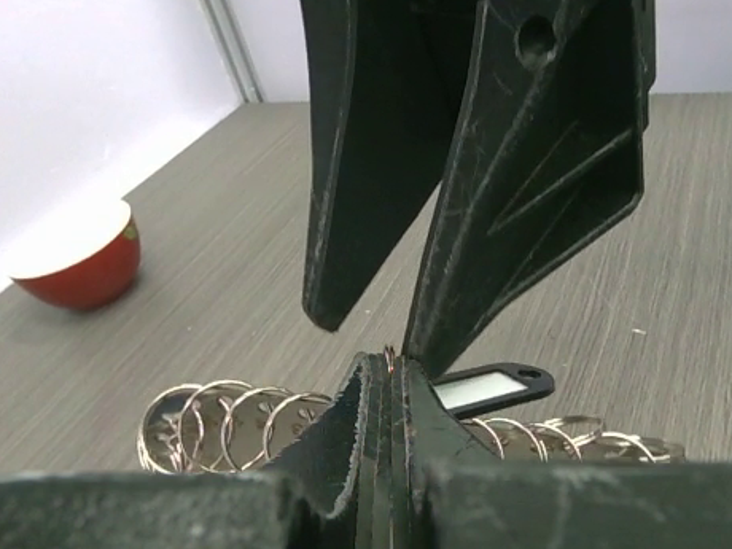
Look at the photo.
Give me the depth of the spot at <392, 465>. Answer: ~8.5cm.
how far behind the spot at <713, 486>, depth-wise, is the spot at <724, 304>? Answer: ~35.1cm.
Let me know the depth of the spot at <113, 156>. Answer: ~78.3cm.
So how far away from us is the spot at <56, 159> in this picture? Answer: ~72.2cm.
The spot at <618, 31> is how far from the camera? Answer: ~13.5cm.
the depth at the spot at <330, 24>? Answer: ~15.8cm.
